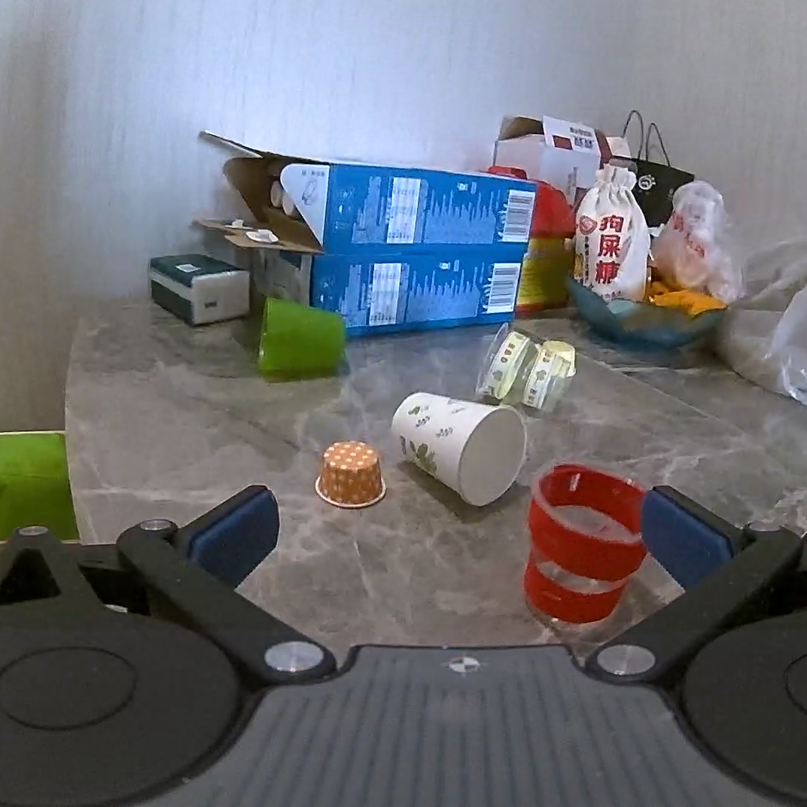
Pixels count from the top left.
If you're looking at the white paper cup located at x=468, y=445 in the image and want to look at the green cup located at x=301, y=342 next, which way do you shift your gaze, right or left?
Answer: Left
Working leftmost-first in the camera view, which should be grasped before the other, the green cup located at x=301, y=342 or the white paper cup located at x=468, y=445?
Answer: The green cup
